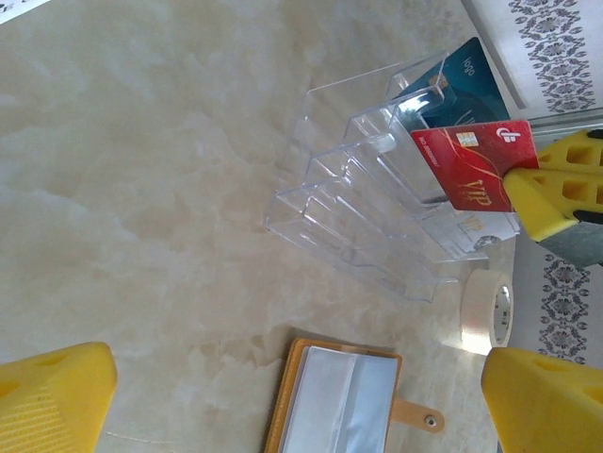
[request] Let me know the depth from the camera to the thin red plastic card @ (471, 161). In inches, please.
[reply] 8 inches
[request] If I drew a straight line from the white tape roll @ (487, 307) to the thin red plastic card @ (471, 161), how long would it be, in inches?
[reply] 13 inches
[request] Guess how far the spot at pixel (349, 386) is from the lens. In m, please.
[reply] 0.29 meters
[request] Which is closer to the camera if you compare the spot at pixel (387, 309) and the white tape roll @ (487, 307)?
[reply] the spot at pixel (387, 309)
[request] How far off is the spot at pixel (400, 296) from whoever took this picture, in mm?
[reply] 366 millimeters
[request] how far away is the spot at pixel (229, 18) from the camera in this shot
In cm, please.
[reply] 21 centimeters
